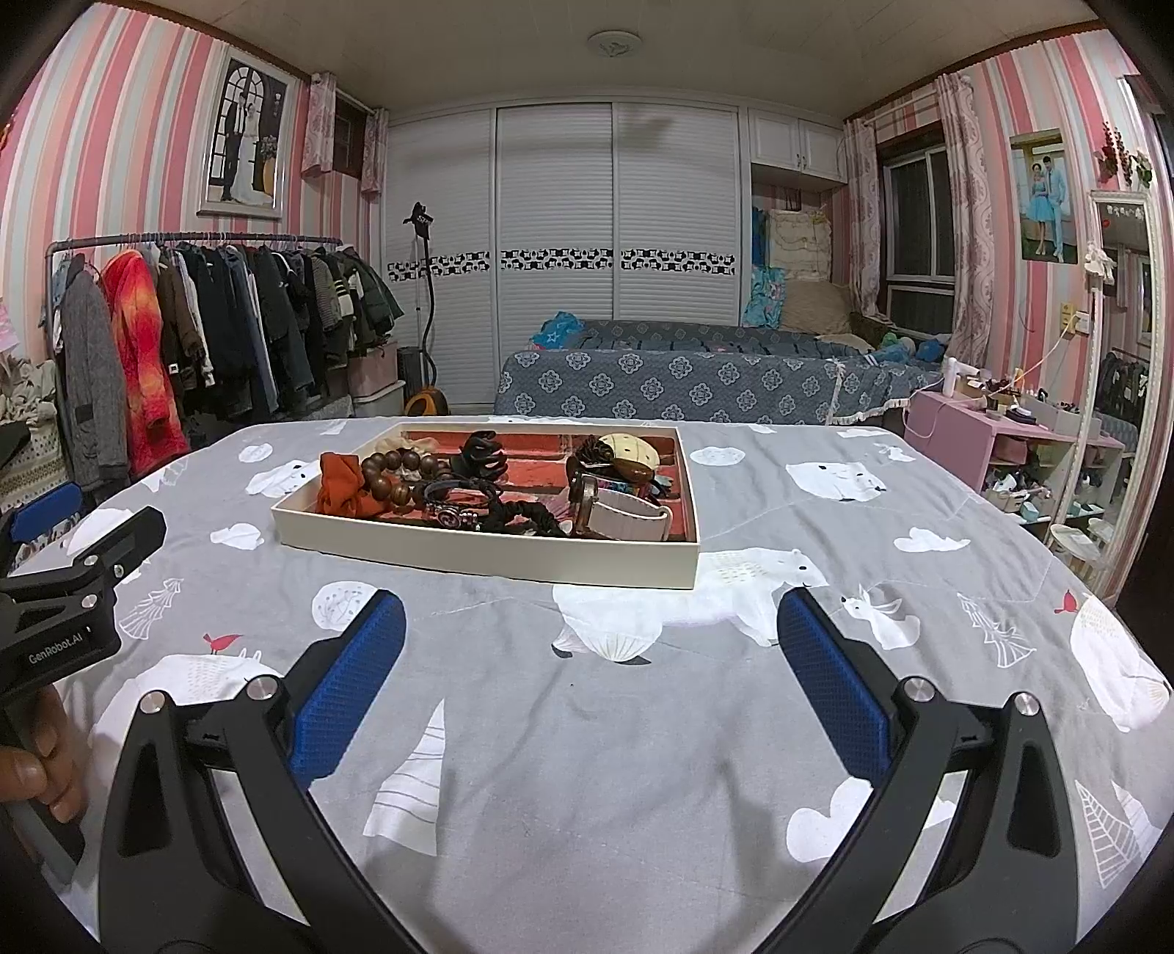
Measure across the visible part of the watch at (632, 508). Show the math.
Physical size ≈ 7.2 cm
Endpoints: (572, 504), (671, 512)
Size in pixels = √((671 − 572)² + (512 − 504)²) = 99 px
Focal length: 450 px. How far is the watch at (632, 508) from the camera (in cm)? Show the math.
Distance from the camera = focal length × physical size ÷ size in pixels = 450 × 7.2 ÷ 99 = 32.7 cm
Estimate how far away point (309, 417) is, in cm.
205.3
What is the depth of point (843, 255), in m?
3.011
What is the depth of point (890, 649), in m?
0.199
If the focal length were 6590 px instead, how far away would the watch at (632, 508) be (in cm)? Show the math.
Distance from the camera = focal length × physical size ÷ size in pixels = 6590 × 7.2 ÷ 99 = 479.3 cm
